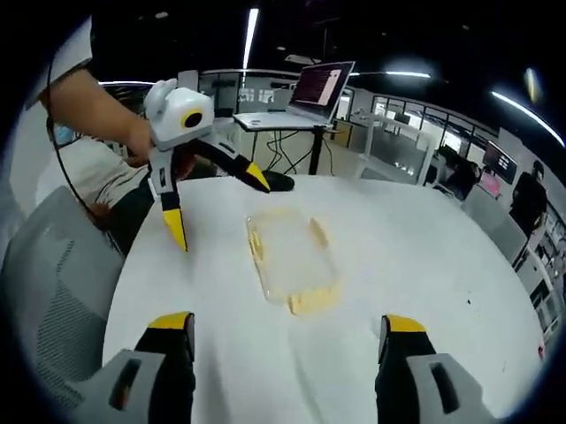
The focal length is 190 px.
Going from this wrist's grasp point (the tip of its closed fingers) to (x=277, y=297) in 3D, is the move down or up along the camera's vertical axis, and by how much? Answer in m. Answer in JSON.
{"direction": "down", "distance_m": 0.032}

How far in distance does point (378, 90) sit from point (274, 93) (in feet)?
9.744

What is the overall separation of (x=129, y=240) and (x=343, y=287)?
0.667 m

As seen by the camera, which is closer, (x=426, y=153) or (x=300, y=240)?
(x=300, y=240)

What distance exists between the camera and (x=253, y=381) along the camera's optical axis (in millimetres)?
133

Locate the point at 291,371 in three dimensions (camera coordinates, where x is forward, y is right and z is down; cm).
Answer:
(14.5, 0.8, 14.7)

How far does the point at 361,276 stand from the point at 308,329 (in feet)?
0.387

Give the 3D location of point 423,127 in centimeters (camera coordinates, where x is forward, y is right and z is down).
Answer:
(323.9, 351.7, -247.5)

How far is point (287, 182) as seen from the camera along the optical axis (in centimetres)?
43.8

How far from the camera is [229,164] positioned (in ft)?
0.787

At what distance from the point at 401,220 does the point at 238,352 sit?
1.422 feet

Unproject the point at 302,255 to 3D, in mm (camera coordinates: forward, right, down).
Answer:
(277, 29, 46)

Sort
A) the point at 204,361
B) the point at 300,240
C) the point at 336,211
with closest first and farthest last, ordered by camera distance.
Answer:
the point at 204,361
the point at 300,240
the point at 336,211

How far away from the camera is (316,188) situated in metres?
0.467

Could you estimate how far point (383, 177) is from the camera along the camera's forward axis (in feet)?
3.366

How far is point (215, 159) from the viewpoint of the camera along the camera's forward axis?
23.6 centimetres

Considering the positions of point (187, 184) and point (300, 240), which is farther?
point (187, 184)

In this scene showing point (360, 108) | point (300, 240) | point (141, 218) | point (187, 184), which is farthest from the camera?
point (360, 108)

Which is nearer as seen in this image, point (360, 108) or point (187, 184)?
point (187, 184)

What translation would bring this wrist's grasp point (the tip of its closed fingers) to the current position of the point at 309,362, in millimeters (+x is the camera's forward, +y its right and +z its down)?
(26, 16, 87)

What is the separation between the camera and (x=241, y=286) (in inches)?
8.83

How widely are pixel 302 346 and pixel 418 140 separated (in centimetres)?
112.8

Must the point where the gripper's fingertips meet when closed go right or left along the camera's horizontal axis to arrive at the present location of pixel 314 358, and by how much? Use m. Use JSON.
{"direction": "right", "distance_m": 0.021}

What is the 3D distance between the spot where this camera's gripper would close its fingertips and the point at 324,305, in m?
0.100

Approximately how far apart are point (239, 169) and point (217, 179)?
248 mm

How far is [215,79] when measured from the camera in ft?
12.218

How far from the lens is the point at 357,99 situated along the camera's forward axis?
13.969ft
